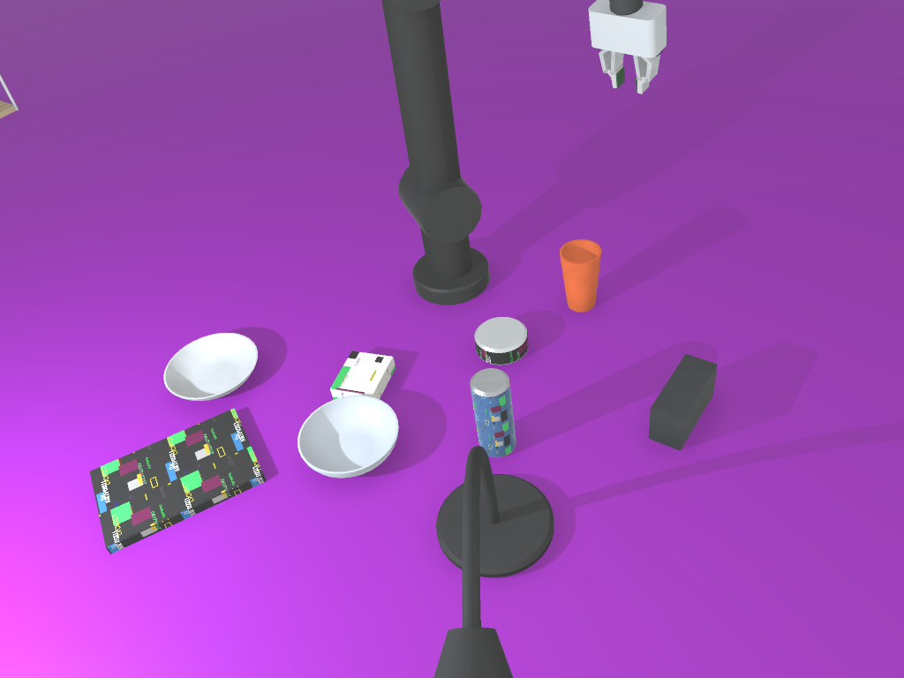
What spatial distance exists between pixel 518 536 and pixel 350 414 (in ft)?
1.10

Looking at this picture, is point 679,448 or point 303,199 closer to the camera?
point 679,448

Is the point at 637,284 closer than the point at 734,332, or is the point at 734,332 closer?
the point at 734,332

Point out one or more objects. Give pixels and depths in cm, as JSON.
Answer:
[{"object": "can", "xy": [493, 411], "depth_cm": 105.3}]

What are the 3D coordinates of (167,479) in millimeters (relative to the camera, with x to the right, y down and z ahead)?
(-415, 205, 1148)

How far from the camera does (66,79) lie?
2.41 meters

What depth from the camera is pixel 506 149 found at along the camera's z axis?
176.2 centimetres

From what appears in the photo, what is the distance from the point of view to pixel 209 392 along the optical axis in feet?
4.24

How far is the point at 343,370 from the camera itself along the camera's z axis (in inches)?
49.49

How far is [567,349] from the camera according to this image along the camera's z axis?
1.27 meters

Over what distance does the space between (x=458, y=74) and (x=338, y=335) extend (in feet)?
3.35

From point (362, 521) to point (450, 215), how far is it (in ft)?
1.66

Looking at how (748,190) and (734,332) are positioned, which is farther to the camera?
(748,190)

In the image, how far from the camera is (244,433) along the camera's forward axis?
1.20m

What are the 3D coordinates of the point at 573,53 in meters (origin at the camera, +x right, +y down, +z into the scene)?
(0.322, -0.758, 2.092)

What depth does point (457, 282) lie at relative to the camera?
1.37 m

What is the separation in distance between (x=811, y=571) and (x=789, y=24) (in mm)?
1635

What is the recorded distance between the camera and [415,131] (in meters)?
1.19
